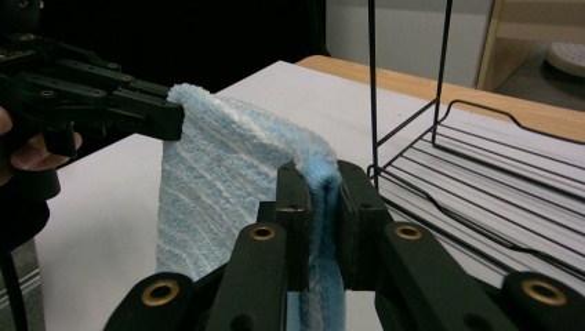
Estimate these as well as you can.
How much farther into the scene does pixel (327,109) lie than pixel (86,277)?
6.4 inches.

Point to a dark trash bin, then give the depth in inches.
I can't see the dark trash bin here.

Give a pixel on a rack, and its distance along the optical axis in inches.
(483,179), 11.8 inches

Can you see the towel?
Yep.

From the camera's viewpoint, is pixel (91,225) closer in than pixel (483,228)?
Nope.

